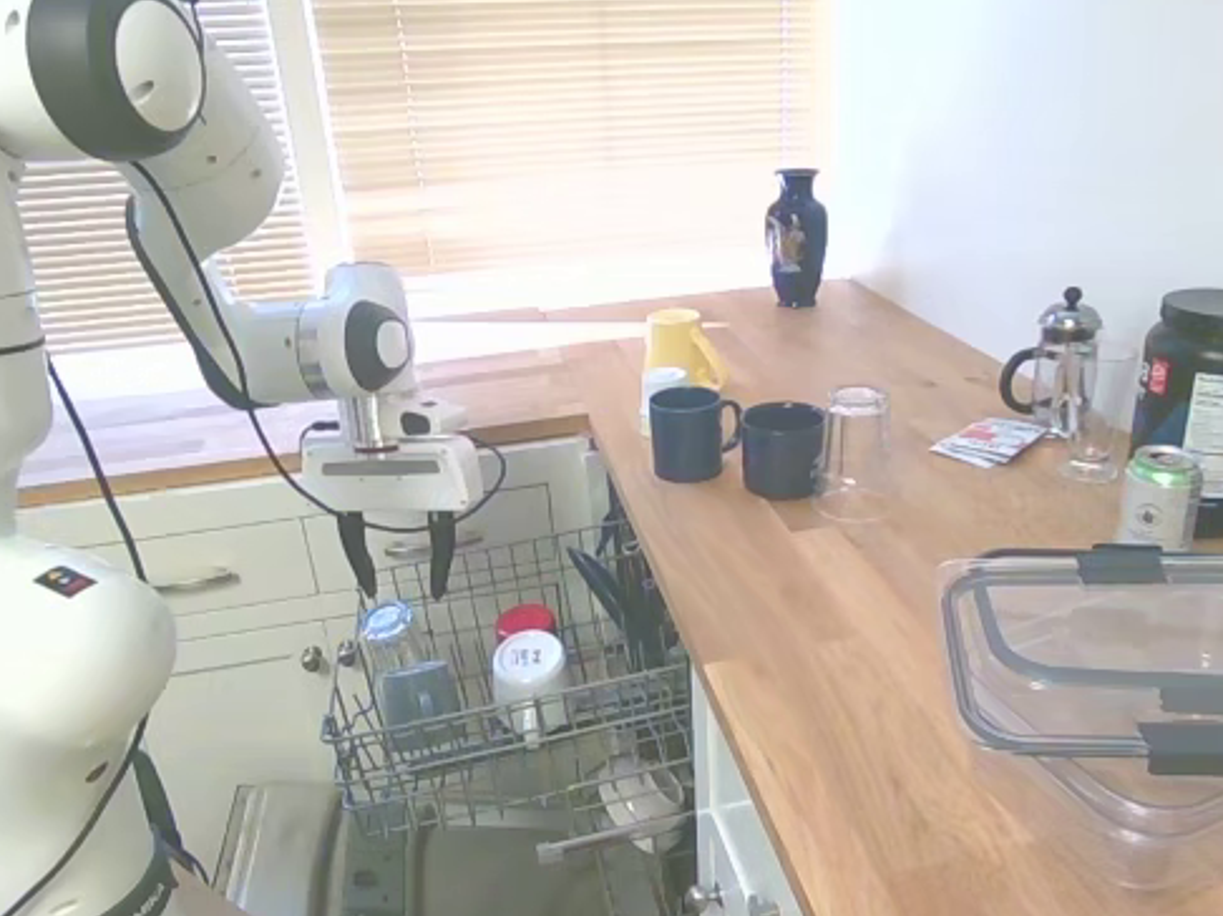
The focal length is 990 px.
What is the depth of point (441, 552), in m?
1.043
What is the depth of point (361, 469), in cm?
104.1
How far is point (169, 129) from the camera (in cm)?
56.3
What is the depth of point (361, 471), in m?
1.039
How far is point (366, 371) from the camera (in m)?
0.909
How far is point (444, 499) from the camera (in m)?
1.013
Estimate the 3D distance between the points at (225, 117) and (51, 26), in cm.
17.0
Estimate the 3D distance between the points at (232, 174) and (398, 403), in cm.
33.6
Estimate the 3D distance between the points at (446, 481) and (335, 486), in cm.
13.4
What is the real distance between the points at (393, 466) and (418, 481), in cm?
3.4
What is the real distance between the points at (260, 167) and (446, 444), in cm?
34.8
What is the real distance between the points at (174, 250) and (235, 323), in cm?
14.1
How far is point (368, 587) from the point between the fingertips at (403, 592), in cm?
4.1
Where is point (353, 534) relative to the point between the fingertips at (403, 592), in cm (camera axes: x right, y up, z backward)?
-5.3, 6.3, 0.6
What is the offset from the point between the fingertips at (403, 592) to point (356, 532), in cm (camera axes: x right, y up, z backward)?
-4.9, 6.6, 0.8
